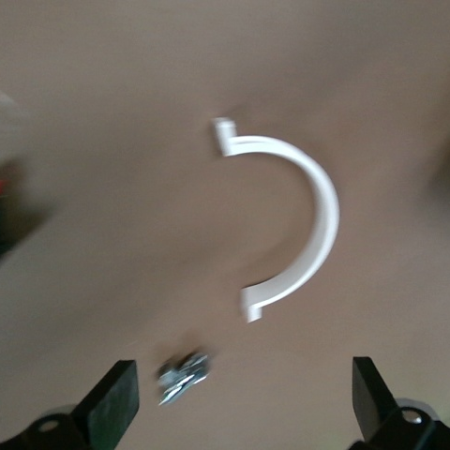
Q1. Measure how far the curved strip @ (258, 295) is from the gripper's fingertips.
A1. about 18.5 centimetres

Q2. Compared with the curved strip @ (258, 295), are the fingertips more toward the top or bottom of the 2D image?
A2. bottom

